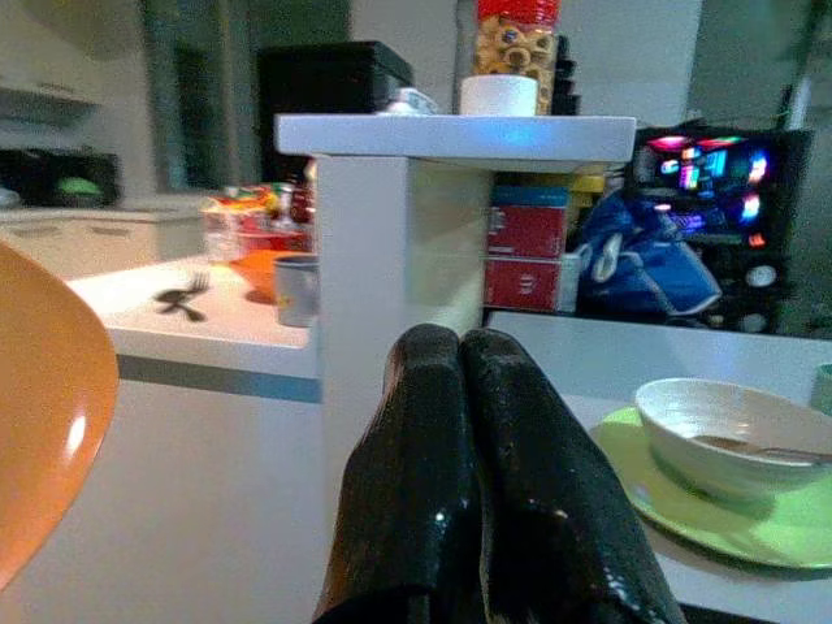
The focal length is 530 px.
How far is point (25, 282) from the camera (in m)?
0.29
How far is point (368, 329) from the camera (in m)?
0.52
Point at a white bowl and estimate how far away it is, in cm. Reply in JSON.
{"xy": [728, 430], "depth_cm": 46.3}
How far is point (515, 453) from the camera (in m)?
0.06
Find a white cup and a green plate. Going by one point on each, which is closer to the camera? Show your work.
White cup: at (497, 95), depth ≈ 51.6 cm
Green plate: at (728, 514), depth ≈ 39.3 cm
Depths: 39.3 < 51.6
Closer: green plate
